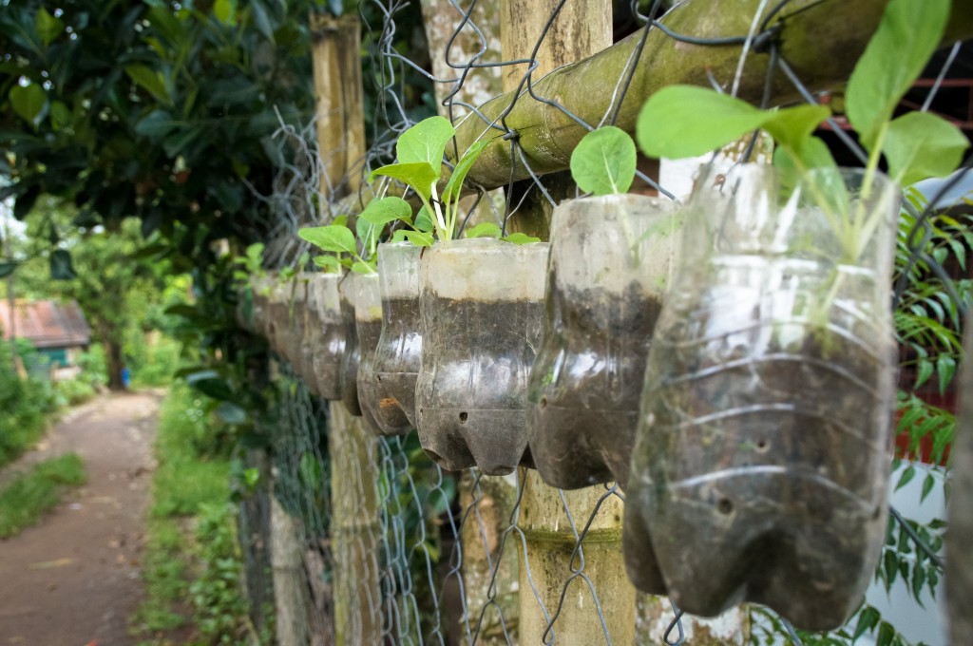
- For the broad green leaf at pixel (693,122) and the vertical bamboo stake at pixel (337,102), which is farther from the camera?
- the vertical bamboo stake
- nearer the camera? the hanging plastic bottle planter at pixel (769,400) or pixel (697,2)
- the hanging plastic bottle planter at pixel (769,400)
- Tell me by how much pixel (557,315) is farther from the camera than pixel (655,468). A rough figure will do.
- 11 cm
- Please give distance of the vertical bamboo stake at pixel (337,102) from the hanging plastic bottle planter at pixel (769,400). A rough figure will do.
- 134 cm
